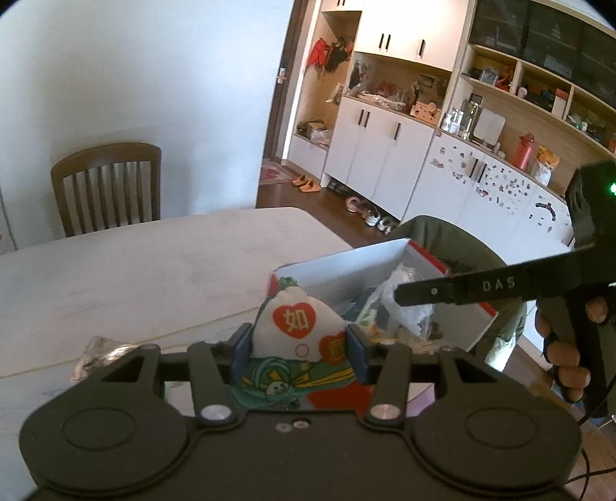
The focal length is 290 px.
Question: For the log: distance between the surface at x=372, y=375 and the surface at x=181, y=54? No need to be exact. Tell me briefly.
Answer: About 116 cm, straight-line.

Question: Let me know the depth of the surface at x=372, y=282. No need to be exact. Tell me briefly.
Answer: 45 cm or so.

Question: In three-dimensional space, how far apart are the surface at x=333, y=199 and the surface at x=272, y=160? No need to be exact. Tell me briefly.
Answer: approx 89 cm

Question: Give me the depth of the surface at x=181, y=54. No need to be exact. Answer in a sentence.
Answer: The surface at x=181, y=54 sits about 78 cm away.

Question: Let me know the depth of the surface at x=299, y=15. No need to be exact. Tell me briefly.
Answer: Estimated at 201 cm.

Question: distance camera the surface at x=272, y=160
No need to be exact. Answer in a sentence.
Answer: The camera is 290 cm from the surface at x=272, y=160.

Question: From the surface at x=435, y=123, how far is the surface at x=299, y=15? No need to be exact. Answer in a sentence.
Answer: I get 174 cm.

